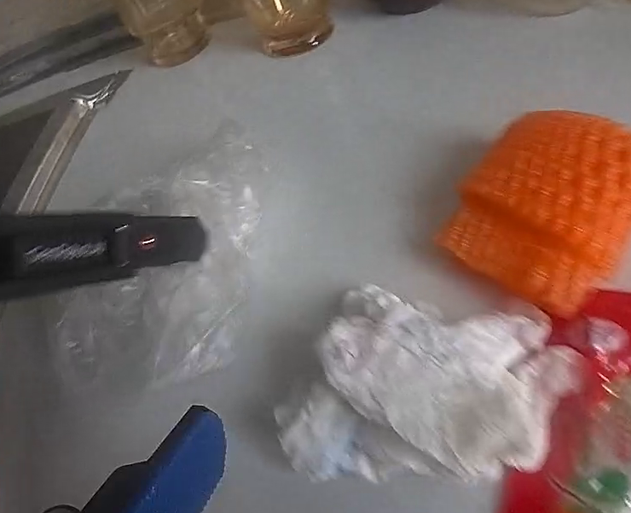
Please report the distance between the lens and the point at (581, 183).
6.3 inches
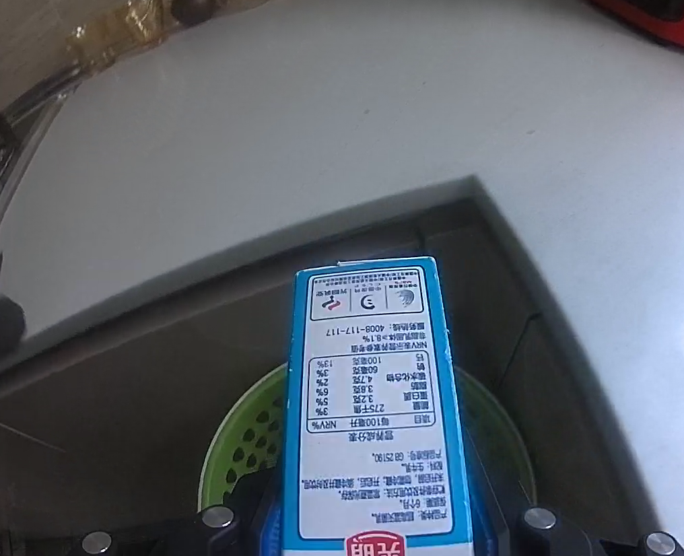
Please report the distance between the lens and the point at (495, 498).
2.9 inches
